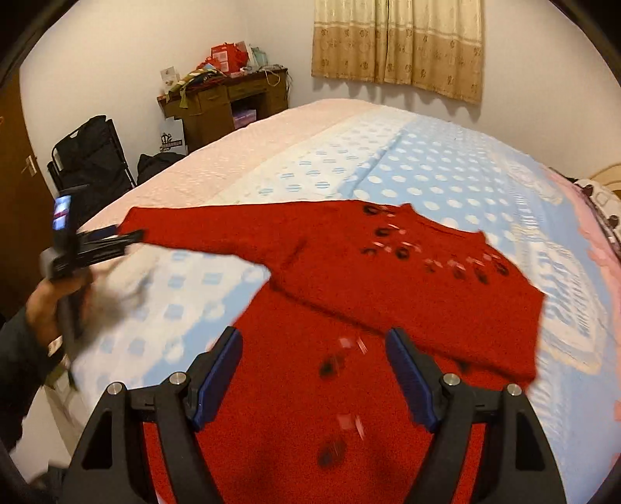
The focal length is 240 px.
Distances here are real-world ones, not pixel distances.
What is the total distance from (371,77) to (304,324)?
7.028ft

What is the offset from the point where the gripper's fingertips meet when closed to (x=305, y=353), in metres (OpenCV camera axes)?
(-0.008, 0.050, 0.101)

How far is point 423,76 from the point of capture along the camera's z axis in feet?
4.241

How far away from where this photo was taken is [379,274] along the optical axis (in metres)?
0.301

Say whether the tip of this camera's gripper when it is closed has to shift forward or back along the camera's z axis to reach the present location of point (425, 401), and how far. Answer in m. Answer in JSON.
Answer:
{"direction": "back", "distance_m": 0.065}

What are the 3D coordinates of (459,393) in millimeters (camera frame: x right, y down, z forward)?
(49, 43, 61)

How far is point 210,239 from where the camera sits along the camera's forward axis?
0.359 m

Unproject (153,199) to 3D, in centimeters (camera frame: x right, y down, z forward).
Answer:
(-38.7, -16.6, 46.8)

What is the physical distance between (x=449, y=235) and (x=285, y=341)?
305 millimetres

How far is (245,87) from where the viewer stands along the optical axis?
5.118ft

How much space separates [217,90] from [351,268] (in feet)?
6.111

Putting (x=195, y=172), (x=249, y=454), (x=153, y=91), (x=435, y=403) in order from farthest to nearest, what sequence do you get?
1. (x=153, y=91)
2. (x=195, y=172)
3. (x=249, y=454)
4. (x=435, y=403)

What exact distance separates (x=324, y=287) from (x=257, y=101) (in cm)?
230.8

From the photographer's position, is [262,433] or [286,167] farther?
[286,167]

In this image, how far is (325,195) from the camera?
0.439m

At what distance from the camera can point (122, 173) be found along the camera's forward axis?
1.272 metres

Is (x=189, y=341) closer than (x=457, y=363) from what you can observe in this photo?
No

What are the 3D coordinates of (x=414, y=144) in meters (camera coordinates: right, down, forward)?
(0.314, -0.380, 0.621)

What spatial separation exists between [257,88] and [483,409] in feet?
7.786

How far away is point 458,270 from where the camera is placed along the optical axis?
29.9 centimetres

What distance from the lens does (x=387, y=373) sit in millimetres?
210

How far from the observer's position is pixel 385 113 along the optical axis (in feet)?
2.951

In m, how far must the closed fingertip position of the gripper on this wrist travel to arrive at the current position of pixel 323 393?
0.106

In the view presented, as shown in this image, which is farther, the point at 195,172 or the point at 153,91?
the point at 153,91

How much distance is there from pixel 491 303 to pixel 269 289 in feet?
0.975

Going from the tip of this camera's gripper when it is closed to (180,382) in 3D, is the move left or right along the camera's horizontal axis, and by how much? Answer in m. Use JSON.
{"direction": "left", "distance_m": 0.047}

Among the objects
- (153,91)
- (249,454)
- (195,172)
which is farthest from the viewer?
(153,91)
